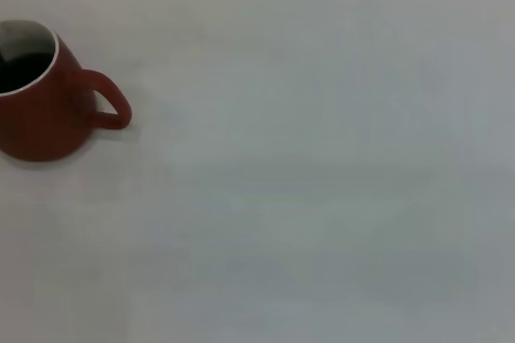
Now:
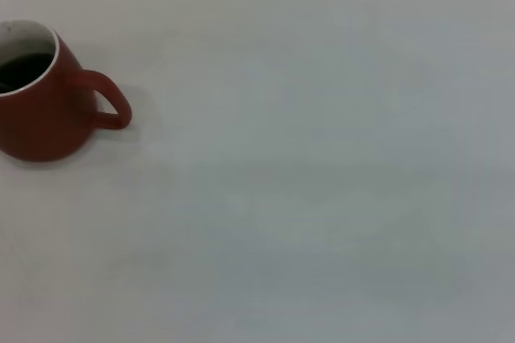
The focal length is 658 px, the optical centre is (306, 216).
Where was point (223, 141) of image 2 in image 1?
[223, 141]
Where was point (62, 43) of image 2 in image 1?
[61, 44]
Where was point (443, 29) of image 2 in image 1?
[444, 29]
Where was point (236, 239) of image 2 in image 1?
[236, 239]
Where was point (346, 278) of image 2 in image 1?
[346, 278]
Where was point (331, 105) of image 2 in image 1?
[331, 105]
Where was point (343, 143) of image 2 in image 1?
[343, 143]
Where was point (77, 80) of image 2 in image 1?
[77, 80]
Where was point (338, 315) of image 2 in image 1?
[338, 315]
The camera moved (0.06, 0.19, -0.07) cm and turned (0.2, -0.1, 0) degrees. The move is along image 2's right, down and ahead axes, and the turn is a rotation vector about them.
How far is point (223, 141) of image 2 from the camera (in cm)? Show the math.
Match in image 1: (223, 141)
Lens distortion: small
With the camera's turn undone = (223, 141) rotated by (-0.2, 0.1, 0) degrees = (224, 143)
Parallax in y = 143 - 141 = 2 px, too small to triangulate
Estimated depth ≈ 58.2 cm
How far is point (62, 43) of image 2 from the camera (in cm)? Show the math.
Match in image 1: (61, 44)
Lens distortion: small
With the camera's turn undone = (61, 44) rotated by (-0.2, 0.1, 0) degrees = (63, 47)
Parallax in y = 47 - 43 = 4 px, too small to triangulate
Estimated depth ≈ 51.9 cm
